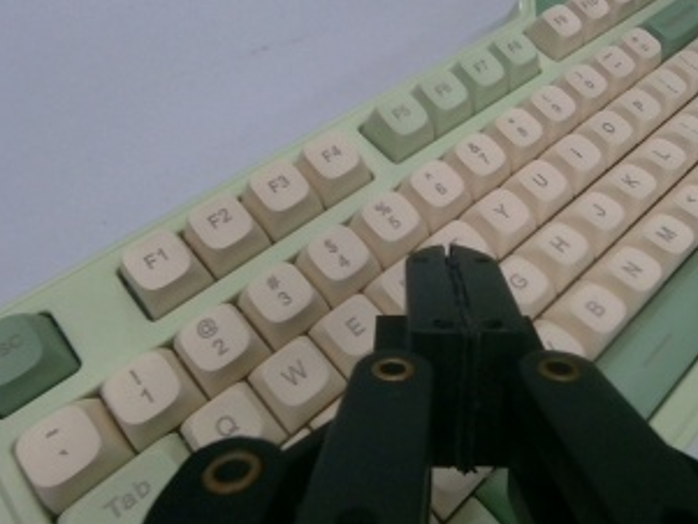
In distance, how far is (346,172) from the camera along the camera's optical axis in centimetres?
15.1

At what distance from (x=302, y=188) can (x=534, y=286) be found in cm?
7.1

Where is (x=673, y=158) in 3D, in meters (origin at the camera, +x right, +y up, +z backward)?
(0.109, 0.035, -0.158)

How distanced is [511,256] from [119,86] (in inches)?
7.42

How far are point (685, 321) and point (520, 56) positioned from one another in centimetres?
10.8

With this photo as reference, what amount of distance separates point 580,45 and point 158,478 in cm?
20.5

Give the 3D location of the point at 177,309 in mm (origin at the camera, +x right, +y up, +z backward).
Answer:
(-45, -12, -137)

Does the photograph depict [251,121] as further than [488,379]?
Yes

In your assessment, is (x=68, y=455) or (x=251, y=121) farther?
(x=251, y=121)

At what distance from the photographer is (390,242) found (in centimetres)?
14.0

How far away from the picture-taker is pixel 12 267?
181 millimetres

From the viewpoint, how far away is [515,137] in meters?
0.16

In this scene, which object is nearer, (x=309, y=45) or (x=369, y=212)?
(x=369, y=212)

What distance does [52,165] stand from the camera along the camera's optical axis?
0.678ft

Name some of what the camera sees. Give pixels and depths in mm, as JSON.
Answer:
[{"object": "long green space bar", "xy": [694, 297], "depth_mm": 132}, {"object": "Esc key", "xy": [15, 360], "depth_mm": 121}]

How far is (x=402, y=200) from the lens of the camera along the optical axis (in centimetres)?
14.5

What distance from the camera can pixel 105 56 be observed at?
24.3 centimetres

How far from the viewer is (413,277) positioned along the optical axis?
0.09m
